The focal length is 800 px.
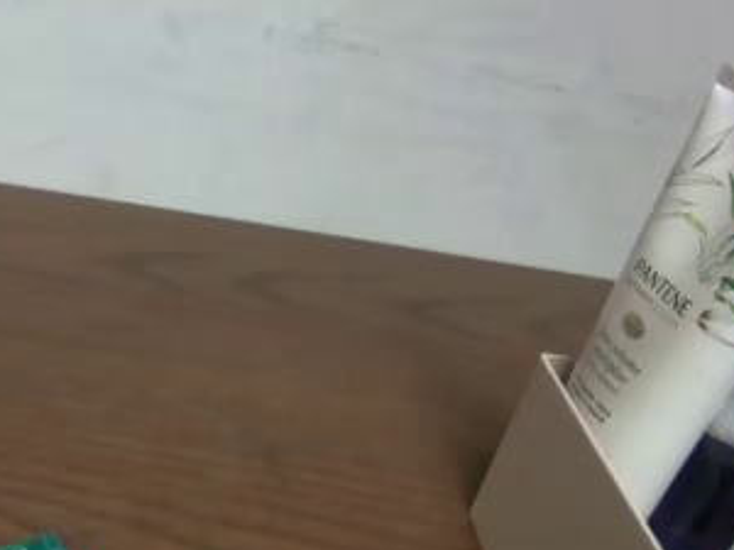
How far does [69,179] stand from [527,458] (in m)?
0.400

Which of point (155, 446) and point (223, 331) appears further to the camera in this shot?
point (223, 331)

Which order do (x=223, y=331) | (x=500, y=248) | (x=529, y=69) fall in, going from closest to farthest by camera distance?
1. (x=223, y=331)
2. (x=529, y=69)
3. (x=500, y=248)

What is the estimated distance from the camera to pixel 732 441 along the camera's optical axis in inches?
12.07

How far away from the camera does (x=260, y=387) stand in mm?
424

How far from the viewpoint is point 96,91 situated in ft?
1.796

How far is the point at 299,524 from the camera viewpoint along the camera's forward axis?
1.111 feet

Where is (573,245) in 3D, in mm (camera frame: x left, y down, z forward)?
(-159, -21, 671)

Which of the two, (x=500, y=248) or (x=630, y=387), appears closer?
(x=630, y=387)

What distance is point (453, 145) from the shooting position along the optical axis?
61.3cm

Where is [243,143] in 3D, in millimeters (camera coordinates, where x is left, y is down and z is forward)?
(92, -96, 584)

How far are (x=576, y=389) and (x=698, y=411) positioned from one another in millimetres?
45

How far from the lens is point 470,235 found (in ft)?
2.138

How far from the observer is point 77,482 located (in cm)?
32.2

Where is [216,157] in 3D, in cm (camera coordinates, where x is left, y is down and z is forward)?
(11.2, -8.6, 58.5)

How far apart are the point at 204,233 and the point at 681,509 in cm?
37.0

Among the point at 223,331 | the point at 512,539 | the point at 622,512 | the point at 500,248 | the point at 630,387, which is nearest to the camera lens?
the point at 622,512

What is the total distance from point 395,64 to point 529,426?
0.321 metres

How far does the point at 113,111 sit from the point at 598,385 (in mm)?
396

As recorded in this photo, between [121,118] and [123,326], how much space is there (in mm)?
189

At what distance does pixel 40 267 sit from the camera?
0.472 metres

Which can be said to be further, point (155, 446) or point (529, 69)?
point (529, 69)

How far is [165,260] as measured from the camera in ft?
1.711
